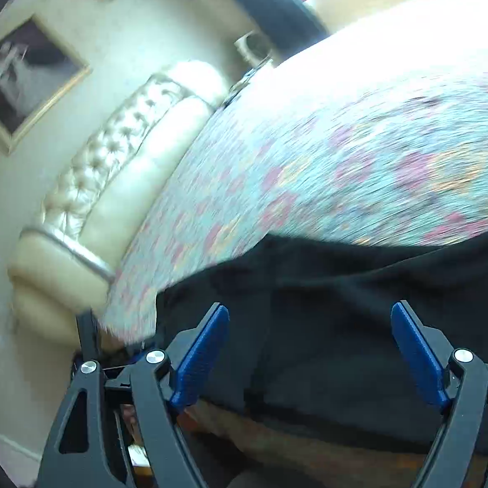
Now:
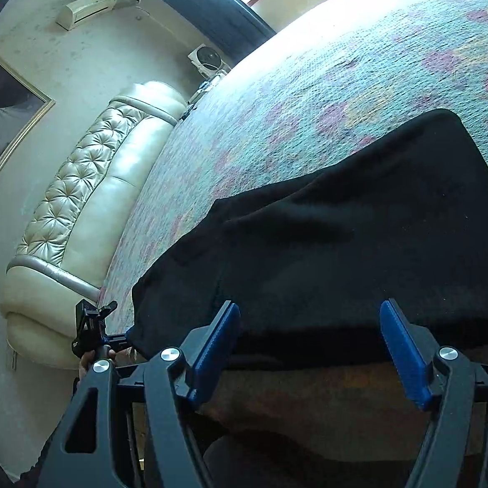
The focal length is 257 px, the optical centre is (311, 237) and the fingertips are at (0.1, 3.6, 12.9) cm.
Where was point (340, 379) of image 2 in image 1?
[393, 463]
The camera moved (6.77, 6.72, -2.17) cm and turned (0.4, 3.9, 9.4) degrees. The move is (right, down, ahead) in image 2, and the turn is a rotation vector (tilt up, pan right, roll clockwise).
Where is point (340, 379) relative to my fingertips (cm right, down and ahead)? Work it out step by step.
Match in image 1: (393, 463)
Lens distortion: too large to triangulate
Estimated depth: about 16.8 cm
Right of the camera: about 2.1 cm
Down from the camera: about 10.5 cm
Offset = (right, down, depth) - fingertips = (2.1, 10.5, 16.8) - (0.1, 3.6, 12.9) = (2.0, 6.9, 3.9) cm
Between the fingers? no
